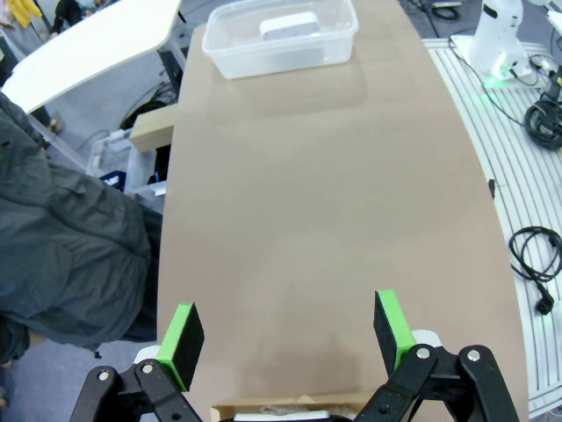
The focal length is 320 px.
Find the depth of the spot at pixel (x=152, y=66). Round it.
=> 226 cm
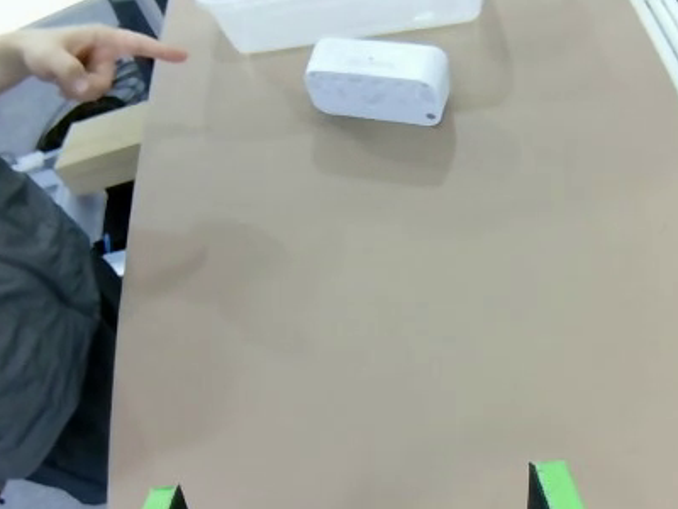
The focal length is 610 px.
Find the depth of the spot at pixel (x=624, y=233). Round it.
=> 52 cm
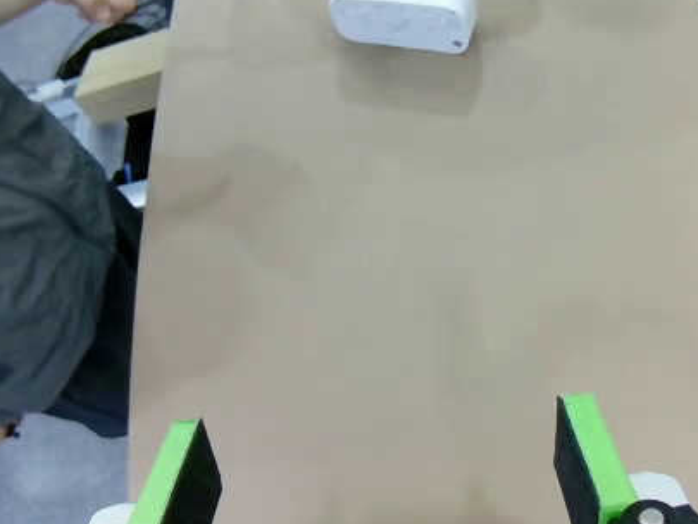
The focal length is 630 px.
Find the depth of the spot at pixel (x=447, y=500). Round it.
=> 44 cm
